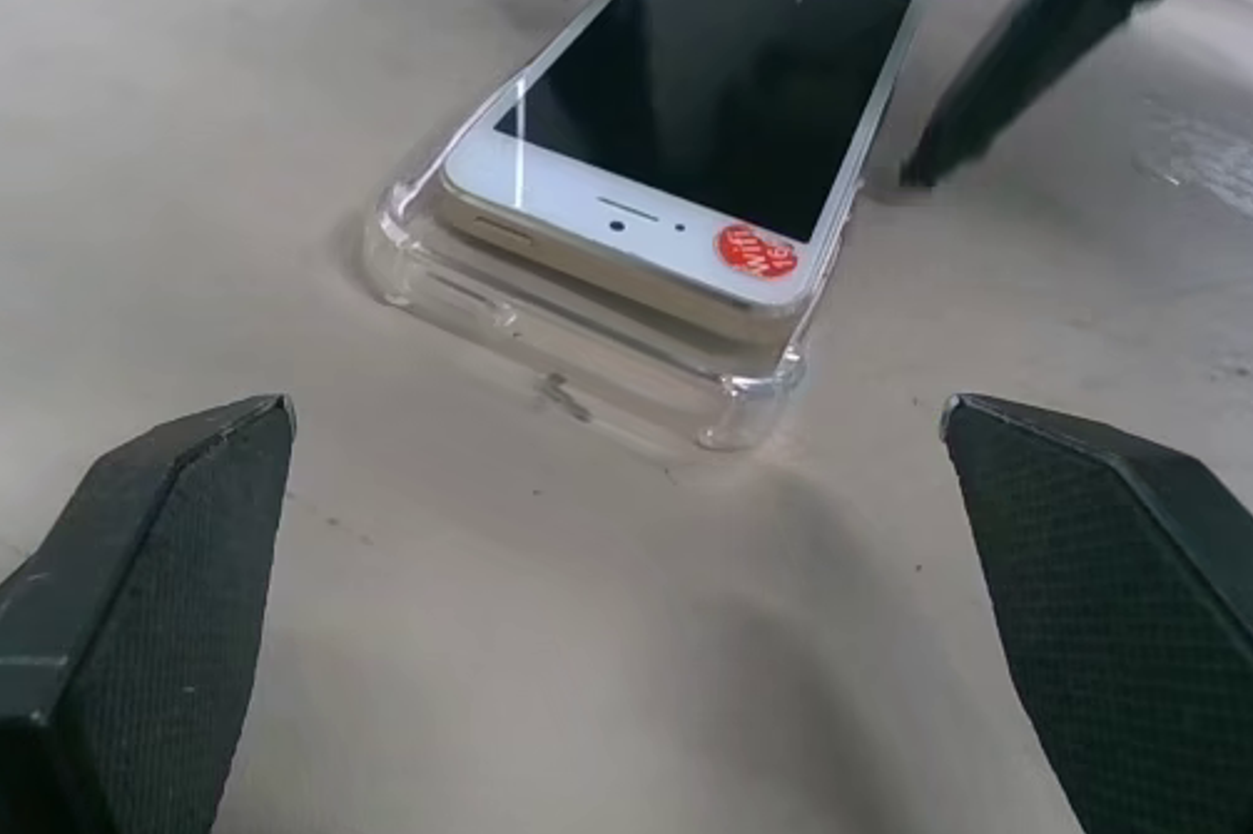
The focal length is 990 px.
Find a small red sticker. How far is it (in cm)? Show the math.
Pixel: (746, 250)
Edge pixels: (718, 235), (792, 270)
Size in pixels = √((792 - 718)² + (270 - 235)²) = 82 px
Physical size ≈ 1.1 cm
Depth = focal length × physical size / size in pixels = 990 × 1.1 / 82 = 13.3 cm
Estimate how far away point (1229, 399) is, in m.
0.154
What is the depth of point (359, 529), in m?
0.108
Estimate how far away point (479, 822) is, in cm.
8.9
